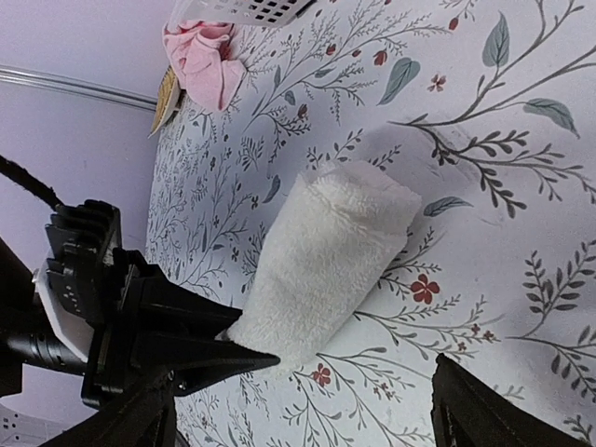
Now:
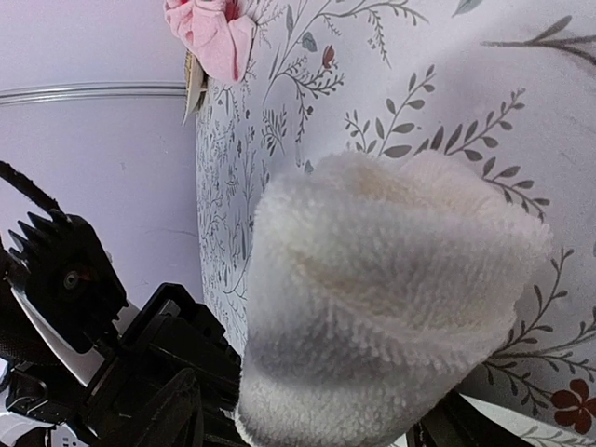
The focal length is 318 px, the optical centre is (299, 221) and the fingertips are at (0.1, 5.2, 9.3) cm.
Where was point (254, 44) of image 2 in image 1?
[242, 85]
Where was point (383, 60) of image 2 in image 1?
[336, 120]
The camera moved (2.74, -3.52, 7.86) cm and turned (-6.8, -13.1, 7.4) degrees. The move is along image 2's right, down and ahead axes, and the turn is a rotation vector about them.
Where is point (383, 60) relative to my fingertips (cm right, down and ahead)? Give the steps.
In image 1: (336, 120)
Lens distortion: too large to triangulate
Depth by eye ~ 10.3 cm
Right of the camera ~ 3.1 cm
Down from the camera ~ -5.9 cm
Offset = (right, down, depth) - fingertips = (3.1, -5.9, 10.3) - (0.1, 5.2, 9.3) = (3.0, -11.1, 1.0) cm
Between the fingers? no
